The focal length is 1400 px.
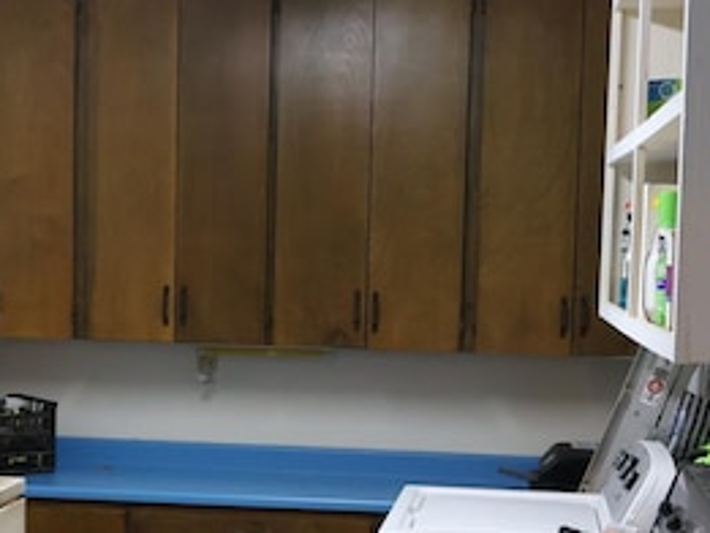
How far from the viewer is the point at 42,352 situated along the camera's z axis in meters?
5.01

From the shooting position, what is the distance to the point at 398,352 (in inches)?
188

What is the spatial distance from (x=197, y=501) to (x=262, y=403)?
0.65 m

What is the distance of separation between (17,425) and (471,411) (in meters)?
1.56

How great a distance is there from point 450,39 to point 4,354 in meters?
1.95

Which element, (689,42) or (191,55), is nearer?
(689,42)

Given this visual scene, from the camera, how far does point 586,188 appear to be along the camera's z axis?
450cm

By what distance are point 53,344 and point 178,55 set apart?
1.15 meters

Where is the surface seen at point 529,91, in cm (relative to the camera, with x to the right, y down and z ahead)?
(55, -55, 452)

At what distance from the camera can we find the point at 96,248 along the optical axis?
4.67 metres

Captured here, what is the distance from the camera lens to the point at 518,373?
4.84 metres

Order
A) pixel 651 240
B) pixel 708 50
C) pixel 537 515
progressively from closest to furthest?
pixel 708 50, pixel 651 240, pixel 537 515

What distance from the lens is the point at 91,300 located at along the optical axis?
467 centimetres

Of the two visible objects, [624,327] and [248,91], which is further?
[248,91]

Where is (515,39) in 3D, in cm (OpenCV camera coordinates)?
(50, -71, 454)

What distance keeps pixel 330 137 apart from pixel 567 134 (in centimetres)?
76

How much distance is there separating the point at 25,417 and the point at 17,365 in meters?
0.40

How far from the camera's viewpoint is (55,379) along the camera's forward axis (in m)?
5.01

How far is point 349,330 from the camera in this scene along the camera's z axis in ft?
15.1

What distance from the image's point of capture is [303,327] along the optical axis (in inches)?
181

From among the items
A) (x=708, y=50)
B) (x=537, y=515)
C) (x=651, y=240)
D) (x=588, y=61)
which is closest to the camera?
(x=708, y=50)

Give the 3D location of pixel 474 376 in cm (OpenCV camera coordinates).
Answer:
(41, 38, 486)

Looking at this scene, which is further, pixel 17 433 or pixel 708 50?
pixel 17 433
